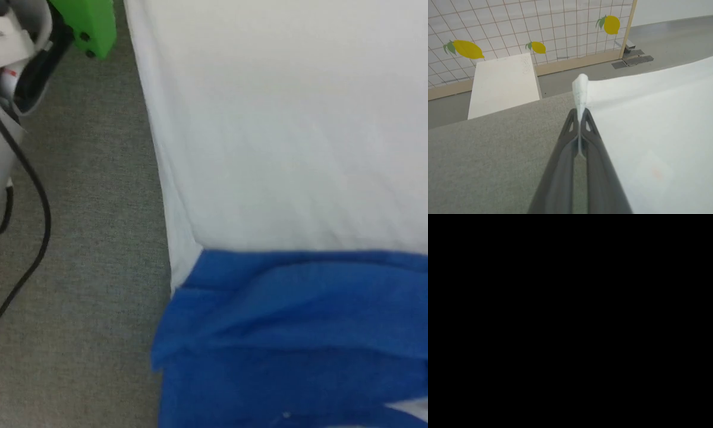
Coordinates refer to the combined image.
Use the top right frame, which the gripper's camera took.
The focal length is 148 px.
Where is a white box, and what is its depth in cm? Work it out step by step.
Location: (503, 82)
Opposite edges: (472, 91), (536, 73)
Apparent size = sqrt((536 - 472)^2 + (91 - 73)^2) = 66 px
Real size: about 23.1 cm
Distance from the camera = focal length * real size / apparent size = 148 * 23.1 / 66 = 51.8 cm
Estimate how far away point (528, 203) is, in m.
0.125
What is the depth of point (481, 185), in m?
0.135
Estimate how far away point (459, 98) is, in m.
0.673
